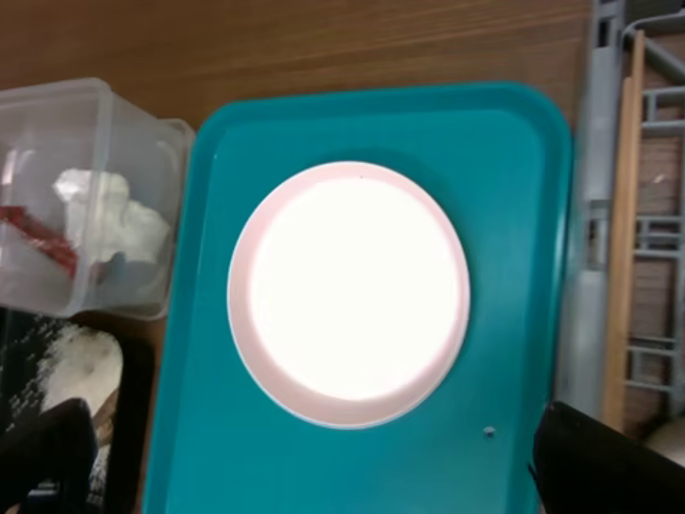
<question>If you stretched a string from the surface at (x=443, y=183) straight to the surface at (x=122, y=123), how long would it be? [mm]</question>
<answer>248 mm</answer>
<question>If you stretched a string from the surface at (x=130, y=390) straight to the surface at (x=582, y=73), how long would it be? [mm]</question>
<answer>425 mm</answer>
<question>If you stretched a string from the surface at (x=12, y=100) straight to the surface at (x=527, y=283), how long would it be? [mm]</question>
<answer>455 mm</answer>
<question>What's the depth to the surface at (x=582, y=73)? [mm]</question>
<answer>300 mm</answer>
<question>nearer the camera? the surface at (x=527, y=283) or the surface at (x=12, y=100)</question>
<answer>the surface at (x=527, y=283)</answer>
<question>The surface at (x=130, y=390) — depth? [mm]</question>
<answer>400 mm</answer>
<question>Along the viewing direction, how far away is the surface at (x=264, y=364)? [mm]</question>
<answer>357 mm</answer>
